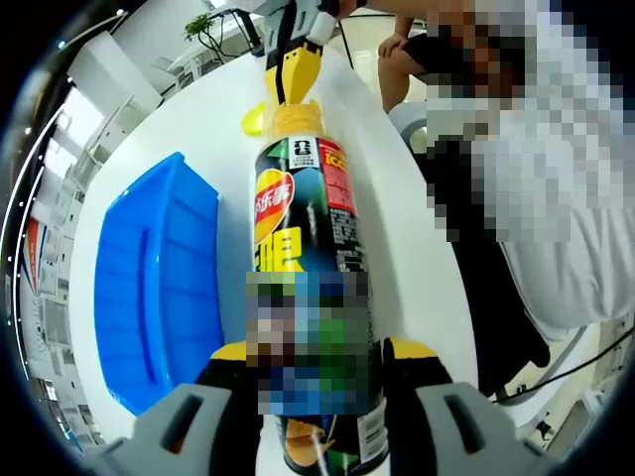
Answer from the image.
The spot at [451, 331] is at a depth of 12.2 cm.
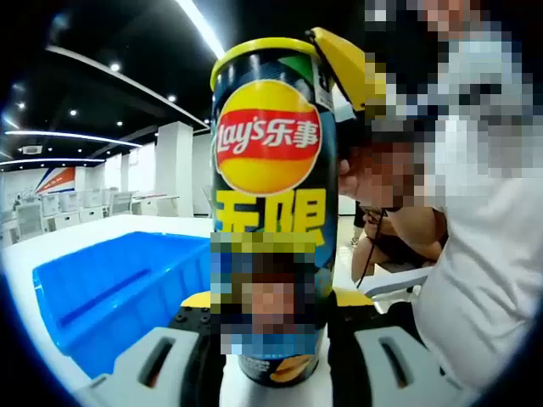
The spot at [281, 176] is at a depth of 6.1 cm.
